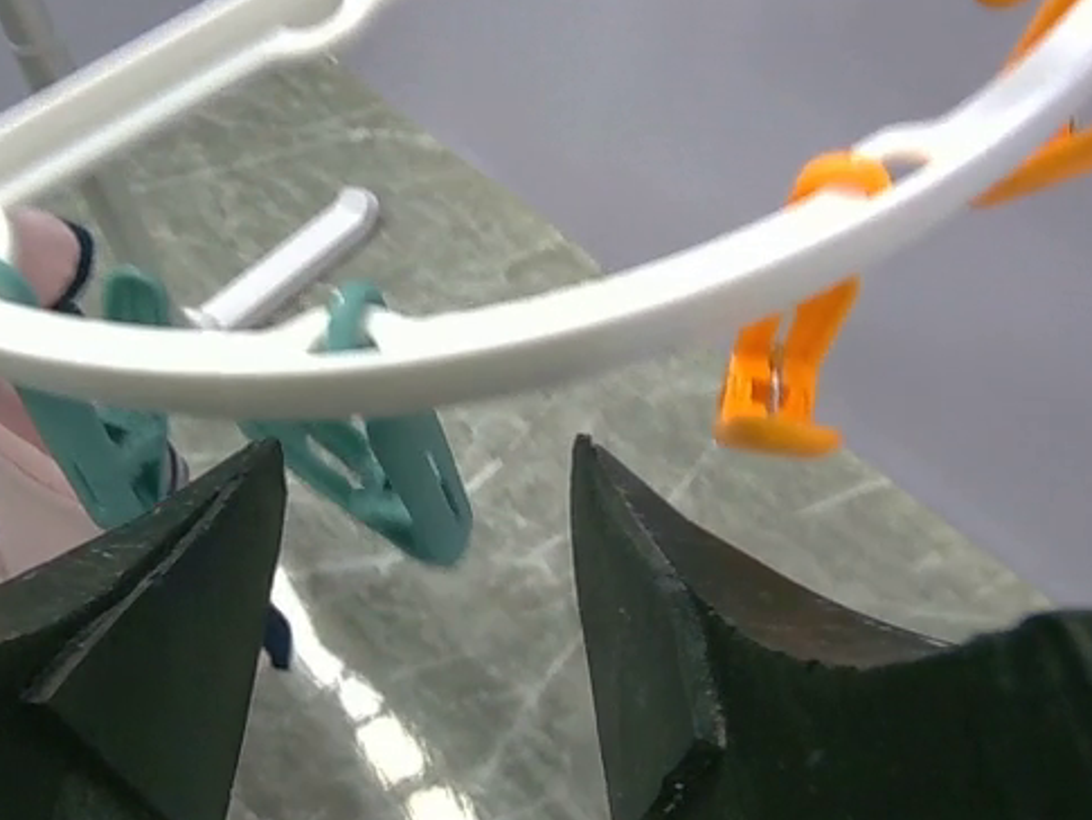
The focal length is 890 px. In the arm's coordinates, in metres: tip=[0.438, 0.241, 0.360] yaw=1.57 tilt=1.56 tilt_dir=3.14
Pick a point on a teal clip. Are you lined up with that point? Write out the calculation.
Teal clip: at (399, 480)
Spot straight below the gripper: (424, 476)
Offset right in the image: about -0.004 m
Offset up in the image: about 0.001 m
Image right, in the arm's axes = (cos(yaw), sin(yaw)) = (cos(1.57), sin(1.57)) = (0.001, 1.000)
Image up, in the arm's axes = (-sin(yaw), cos(yaw)) = (-1.000, 0.001)
Move = offset right * image right + offset up * image up = -0.004 * (0.001, 1.000) + 0.001 * (-1.000, 0.001) = (-0.001, -0.004) m
Target = tip + move = (0.438, 0.241) + (-0.001, -0.004) = (0.437, 0.237) m
Distance to move = sqrt((-0.001)^2 + (-0.004)^2) = 0.004 m
Lined up (within 0.02 m)? 0.004 < 0.02, so yes
